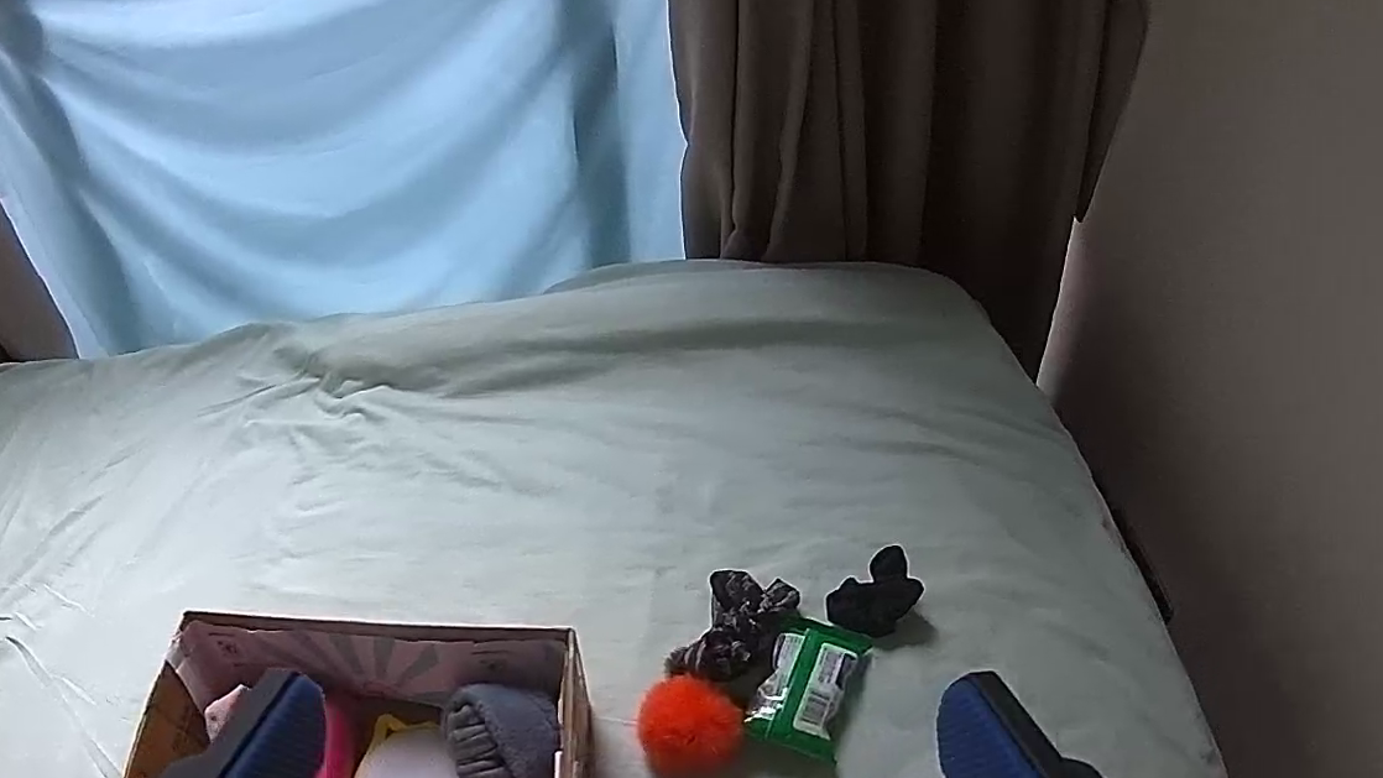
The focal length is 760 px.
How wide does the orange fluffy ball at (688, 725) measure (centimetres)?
It measures about 7.0 cm.

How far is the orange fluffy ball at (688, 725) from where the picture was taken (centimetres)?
It's 48.4 cm away.

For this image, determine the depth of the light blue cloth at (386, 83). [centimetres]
95.5 cm from the camera.

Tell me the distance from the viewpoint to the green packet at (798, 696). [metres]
I'd estimate 0.504 m.

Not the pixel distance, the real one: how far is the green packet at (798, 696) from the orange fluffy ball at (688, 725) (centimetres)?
Close to 8.2 cm.

